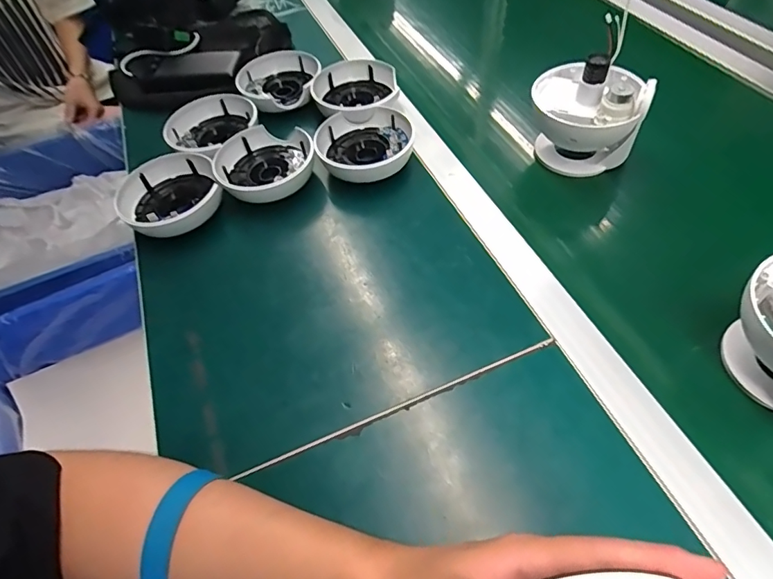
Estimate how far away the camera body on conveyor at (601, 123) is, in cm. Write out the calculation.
Endpoints: (530, 93), (655, 93)
Actual size: about 14.2 cm
Apparent size = 655 - 530 = 125 px
Focal length: about 470 px
Distance = focal length * actual size / apparent size = 470 * 14.2 / 125 = 53.4 cm
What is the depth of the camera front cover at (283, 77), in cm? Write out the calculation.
Endpoints: (237, 73), (318, 73)
Actual size: about 11.8 cm
Apparent size = 318 - 237 = 81 px
Distance = focal length * actual size / apparent size = 470 * 11.8 / 81 = 68.5 cm
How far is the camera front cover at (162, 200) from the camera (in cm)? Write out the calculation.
Endpoints: (115, 196), (222, 196)
Actual size: about 12.4 cm
Apparent size = 222 - 115 = 107 px
Distance = focal length * actual size / apparent size = 470 * 12.4 / 107 = 54.5 cm
